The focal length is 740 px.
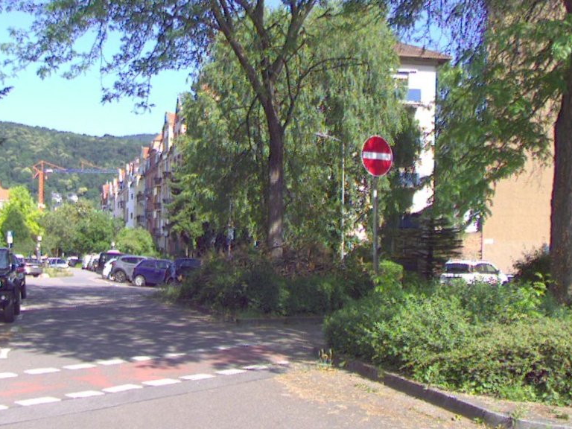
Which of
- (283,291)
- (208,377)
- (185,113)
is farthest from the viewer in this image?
(185,113)

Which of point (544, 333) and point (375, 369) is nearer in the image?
point (544, 333)

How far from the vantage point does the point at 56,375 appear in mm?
8673

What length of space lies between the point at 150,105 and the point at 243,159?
13.1 metres

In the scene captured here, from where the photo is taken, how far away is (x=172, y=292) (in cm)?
2336

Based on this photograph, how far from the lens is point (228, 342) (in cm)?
1212

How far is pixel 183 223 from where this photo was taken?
6410 cm

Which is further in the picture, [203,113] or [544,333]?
[203,113]

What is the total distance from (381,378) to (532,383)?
188cm

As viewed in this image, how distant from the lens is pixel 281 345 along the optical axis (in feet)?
39.4

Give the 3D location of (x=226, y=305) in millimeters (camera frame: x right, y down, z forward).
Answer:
(-1398, 2056, 17378)

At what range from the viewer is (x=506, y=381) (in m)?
7.89

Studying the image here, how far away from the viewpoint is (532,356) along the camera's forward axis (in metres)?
7.84

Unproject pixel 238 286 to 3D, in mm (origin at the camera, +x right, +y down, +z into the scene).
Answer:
(-1016, 1475, 15888)

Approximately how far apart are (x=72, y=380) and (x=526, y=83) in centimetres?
747

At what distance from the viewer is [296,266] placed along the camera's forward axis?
62.3ft

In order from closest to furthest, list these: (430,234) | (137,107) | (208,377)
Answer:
(208,377), (137,107), (430,234)

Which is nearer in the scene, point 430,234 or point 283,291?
point 283,291

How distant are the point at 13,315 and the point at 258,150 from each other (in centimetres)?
1102

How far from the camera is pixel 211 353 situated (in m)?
10.9

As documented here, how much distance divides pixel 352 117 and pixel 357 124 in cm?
62

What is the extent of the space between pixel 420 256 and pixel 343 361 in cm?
4007

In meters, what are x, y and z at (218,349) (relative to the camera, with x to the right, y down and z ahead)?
(-1.03, 1.99, 11.29)
